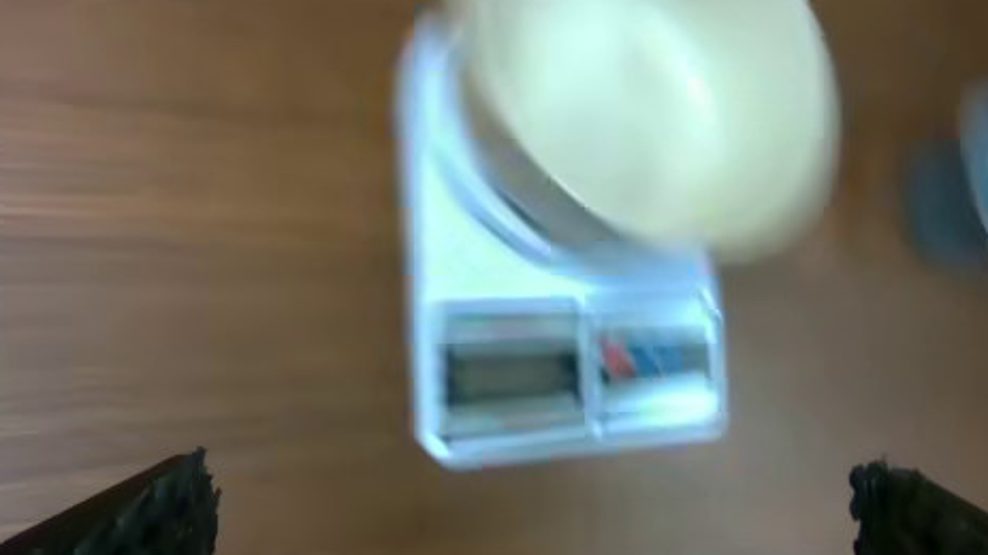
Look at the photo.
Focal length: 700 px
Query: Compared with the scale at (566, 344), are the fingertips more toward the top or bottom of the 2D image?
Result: bottom
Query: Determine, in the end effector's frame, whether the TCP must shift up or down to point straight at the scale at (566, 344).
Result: down
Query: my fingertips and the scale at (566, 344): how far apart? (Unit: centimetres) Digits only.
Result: 20.8
